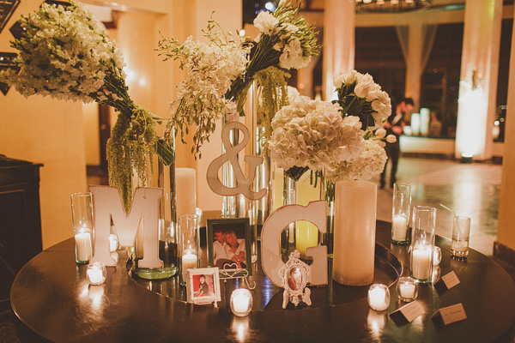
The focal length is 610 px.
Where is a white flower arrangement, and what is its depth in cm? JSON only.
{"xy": [205, 81], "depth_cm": 173.3}
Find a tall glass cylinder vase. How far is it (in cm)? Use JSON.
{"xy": [260, 173], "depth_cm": 198.2}
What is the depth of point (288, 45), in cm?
186.2
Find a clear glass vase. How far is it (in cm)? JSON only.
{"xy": [165, 222], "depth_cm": 182.6}
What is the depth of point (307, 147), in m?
1.633
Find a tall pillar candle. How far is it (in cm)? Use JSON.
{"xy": [354, 232], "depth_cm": 178.4}
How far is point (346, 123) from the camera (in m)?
1.651
